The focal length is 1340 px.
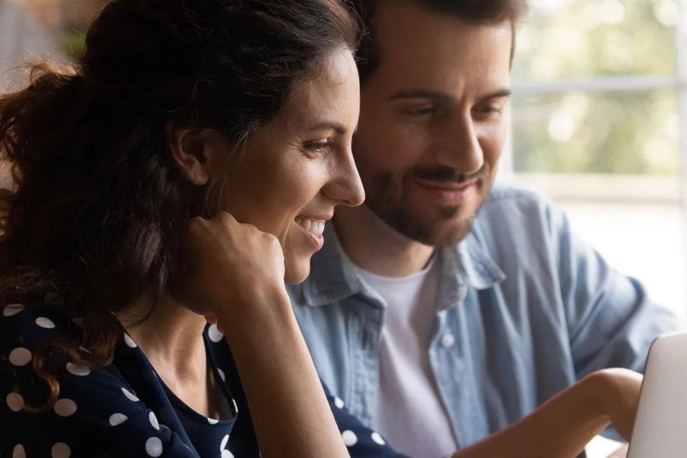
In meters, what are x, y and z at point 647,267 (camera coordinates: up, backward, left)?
(-0.07, -2.56, -0.58)

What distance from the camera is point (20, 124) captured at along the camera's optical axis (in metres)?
1.33

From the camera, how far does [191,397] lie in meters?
1.33

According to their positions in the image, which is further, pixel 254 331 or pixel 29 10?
pixel 29 10

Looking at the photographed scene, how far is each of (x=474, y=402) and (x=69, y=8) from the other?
5.38 ft

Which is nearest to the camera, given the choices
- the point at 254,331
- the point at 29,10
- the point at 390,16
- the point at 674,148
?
the point at 254,331

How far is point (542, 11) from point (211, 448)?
5.26 feet

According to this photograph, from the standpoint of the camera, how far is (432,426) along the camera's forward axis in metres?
1.77

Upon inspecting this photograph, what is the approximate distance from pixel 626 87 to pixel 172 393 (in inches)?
57.1

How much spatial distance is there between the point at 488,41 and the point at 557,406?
51 centimetres

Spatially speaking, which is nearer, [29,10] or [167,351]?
[167,351]

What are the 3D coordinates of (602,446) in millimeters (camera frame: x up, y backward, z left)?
(-341, -2101, -408)

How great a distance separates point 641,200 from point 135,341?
1.51m

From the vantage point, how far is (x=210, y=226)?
1237mm

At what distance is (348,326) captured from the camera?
1.76 meters

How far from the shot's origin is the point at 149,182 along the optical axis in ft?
4.04

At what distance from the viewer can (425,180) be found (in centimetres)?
175

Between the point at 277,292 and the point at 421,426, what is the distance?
631 mm

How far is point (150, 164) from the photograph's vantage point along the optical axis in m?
1.24

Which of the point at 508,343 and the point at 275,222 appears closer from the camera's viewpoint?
the point at 275,222

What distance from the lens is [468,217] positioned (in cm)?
179

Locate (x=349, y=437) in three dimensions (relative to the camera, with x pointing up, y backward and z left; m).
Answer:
(-0.23, -1.46, -0.01)

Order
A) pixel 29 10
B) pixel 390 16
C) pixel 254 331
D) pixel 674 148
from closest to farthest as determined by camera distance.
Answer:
pixel 254 331 < pixel 390 16 < pixel 674 148 < pixel 29 10
